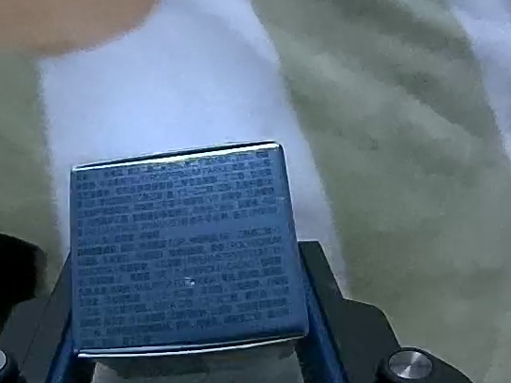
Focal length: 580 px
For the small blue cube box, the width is 37 millimeters.
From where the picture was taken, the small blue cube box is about 92 millimeters away.
